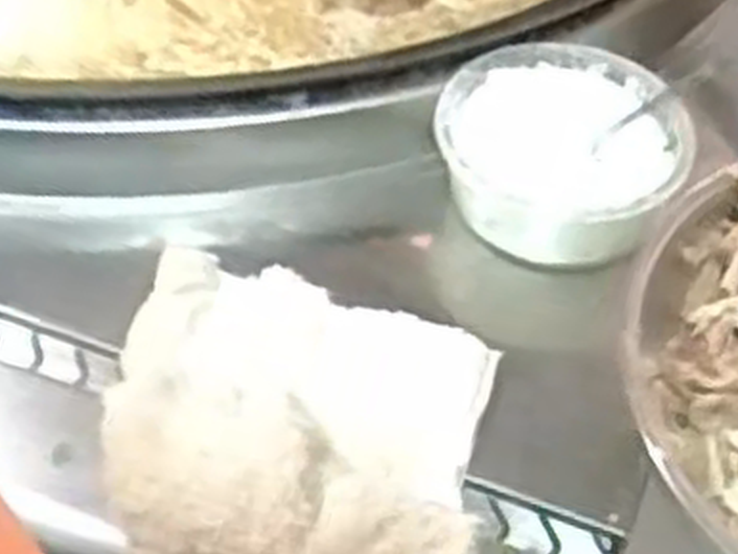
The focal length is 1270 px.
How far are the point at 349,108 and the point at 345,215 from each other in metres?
0.065

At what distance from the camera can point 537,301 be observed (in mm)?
686

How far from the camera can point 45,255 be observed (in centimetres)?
75.3

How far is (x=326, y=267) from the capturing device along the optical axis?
0.732 meters

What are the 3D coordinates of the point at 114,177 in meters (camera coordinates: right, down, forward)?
(-0.144, -0.056, 0.742)

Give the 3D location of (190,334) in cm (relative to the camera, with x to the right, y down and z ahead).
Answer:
(-9.1, 3.0, 66.9)

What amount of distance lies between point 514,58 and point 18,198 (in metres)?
0.290

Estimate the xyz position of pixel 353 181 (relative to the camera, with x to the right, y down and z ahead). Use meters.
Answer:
(-0.008, -0.055, 0.738)

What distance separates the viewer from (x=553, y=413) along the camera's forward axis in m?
0.614

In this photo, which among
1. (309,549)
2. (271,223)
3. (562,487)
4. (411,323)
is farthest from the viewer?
(271,223)

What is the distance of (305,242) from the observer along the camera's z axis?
0.732 meters

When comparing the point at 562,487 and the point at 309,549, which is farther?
the point at 562,487

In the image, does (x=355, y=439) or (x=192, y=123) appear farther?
(x=192, y=123)

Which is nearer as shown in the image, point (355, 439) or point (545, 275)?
point (355, 439)

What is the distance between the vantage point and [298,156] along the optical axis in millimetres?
743

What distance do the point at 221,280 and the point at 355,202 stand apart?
0.097 m

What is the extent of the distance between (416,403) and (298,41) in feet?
0.870

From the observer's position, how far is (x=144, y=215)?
0.739 metres

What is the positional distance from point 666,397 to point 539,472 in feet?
0.338

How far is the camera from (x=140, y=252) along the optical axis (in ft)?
2.453

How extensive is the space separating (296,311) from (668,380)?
0.734 ft

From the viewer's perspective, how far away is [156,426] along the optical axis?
568 millimetres

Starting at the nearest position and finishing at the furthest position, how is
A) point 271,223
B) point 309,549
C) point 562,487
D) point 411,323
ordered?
point 309,549 → point 562,487 → point 411,323 → point 271,223
